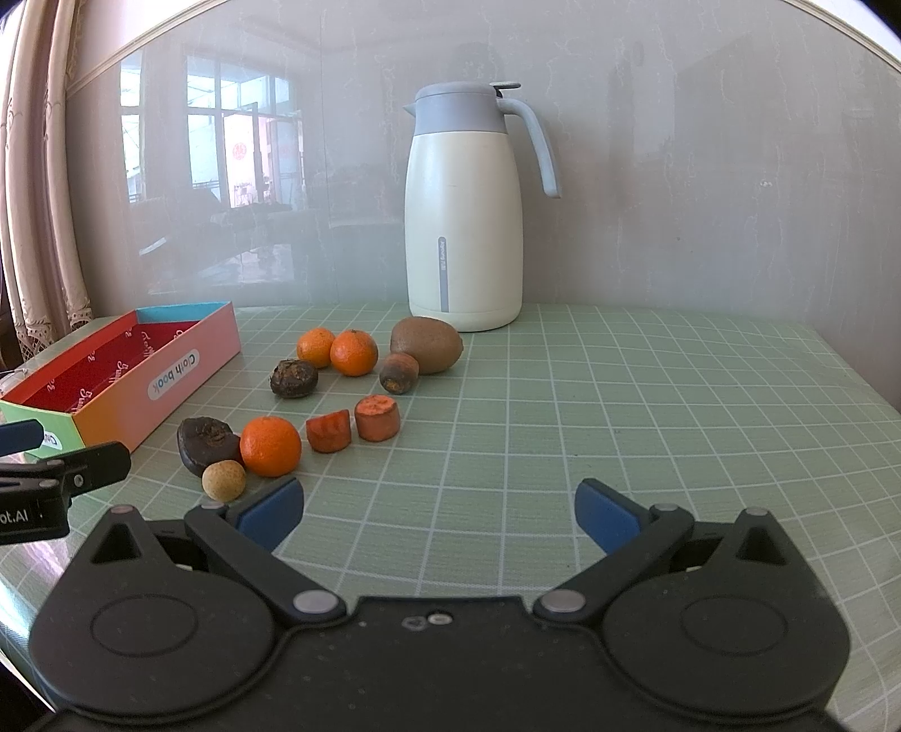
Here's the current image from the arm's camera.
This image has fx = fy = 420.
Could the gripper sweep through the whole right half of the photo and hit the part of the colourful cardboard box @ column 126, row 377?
no
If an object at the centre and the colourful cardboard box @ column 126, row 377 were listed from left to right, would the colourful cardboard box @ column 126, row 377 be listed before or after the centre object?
before
